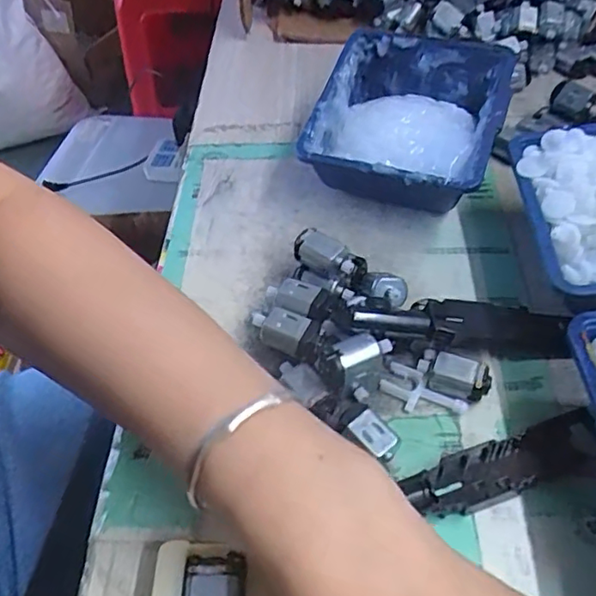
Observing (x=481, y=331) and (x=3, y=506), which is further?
(x=3, y=506)

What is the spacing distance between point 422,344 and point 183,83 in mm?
948

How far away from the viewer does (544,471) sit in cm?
25.8

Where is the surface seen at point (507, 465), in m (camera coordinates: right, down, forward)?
(0.091, 0.073, 0.260)

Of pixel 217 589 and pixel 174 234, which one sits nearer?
pixel 217 589

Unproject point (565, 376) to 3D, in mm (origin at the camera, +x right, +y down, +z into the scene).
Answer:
(132, 39, 296)

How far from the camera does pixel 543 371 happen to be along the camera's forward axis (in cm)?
29.7

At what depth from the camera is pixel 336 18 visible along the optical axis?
0.536m

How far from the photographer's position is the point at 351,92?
39.8 cm

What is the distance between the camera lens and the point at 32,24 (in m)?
1.520

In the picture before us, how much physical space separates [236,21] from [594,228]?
35.9cm

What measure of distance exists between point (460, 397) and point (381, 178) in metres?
0.136

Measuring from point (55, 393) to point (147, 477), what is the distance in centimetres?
13.3

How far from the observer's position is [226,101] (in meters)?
0.468

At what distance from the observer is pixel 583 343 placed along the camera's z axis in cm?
25.0

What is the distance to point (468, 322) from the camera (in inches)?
11.28

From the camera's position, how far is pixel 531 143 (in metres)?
0.341

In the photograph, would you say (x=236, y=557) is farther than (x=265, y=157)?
No

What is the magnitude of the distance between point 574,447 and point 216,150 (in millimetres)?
297

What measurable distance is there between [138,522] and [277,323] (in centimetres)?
10.6

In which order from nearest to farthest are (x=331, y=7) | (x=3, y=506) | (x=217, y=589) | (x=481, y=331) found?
(x=217, y=589) → (x=481, y=331) → (x=3, y=506) → (x=331, y=7)

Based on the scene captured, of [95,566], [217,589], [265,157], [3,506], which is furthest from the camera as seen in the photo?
[265,157]

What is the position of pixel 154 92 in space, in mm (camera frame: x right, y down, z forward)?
(-299, -427, 1243)
